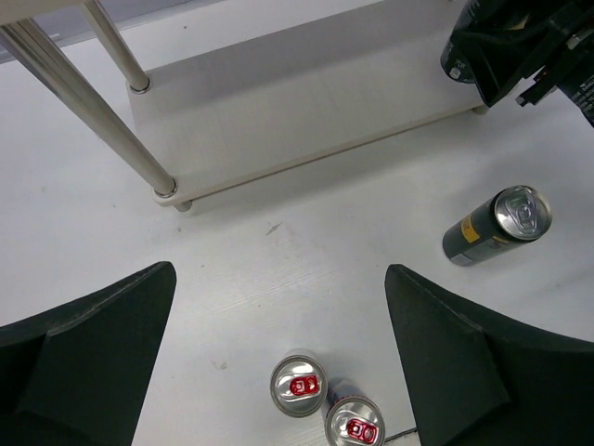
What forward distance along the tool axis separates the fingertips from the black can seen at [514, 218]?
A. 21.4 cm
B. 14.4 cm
B
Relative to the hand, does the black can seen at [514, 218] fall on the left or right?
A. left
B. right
B
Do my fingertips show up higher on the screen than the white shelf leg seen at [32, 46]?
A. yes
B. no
B
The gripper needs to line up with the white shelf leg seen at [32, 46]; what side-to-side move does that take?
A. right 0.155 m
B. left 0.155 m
B
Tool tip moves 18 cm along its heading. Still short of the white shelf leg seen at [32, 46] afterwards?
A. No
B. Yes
A
